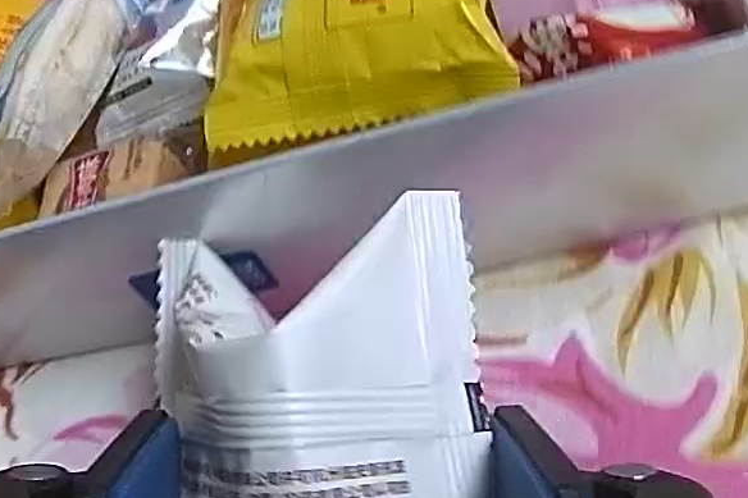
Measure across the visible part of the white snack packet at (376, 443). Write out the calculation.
Actual span ≈ 4.2 cm
Opposite edges: (185, 472), (483, 427)
Span in the image = √((483 - 185)² + (472 - 427)²) = 301 px
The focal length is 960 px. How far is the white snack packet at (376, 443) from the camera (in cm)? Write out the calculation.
Distance from the camera = focal length · actual span / span in the image = 960 · 4.2 / 301 = 13.4 cm
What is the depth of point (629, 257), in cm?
19.3
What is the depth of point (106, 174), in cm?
23.5
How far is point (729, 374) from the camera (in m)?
0.167
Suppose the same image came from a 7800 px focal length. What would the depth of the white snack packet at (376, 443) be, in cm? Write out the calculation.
Distance from the camera = focal length · actual span / span in the image = 7800 · 4.2 / 301 = 108.8 cm
